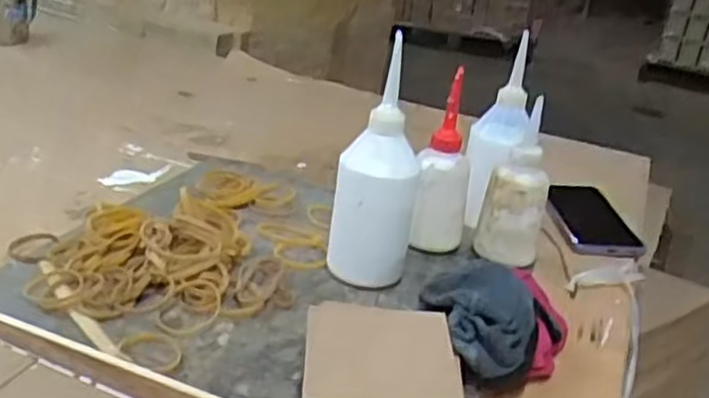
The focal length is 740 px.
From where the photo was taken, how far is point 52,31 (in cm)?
125.9

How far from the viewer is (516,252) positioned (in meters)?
0.74

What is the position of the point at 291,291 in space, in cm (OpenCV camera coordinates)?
(-5.3, 7.9, 63.1)

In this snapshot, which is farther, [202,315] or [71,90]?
[71,90]

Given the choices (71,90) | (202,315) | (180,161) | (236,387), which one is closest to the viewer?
(236,387)

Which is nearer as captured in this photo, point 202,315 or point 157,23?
point 202,315

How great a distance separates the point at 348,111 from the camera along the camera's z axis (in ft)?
3.65

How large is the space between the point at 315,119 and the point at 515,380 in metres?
0.60

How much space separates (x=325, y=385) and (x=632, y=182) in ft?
2.42

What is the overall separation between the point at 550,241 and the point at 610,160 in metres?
0.36

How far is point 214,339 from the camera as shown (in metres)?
0.56

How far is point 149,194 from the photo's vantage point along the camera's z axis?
0.79 m

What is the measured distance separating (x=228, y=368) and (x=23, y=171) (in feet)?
1.33

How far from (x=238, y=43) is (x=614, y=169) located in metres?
1.10

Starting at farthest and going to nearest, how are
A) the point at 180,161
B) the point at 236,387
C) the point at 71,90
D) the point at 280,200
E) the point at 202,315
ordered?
1. the point at 71,90
2. the point at 180,161
3. the point at 280,200
4. the point at 202,315
5. the point at 236,387

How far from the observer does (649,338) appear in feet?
2.64

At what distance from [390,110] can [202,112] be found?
1.663ft

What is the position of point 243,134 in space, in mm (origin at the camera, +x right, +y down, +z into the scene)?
(-152, -88, 1006)

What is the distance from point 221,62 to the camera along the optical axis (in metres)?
1.25

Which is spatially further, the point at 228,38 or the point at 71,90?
the point at 228,38

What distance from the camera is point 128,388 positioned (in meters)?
0.49

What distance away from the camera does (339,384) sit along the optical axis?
488mm

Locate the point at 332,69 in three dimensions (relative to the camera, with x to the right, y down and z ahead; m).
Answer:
(-0.076, -0.440, 2.523)
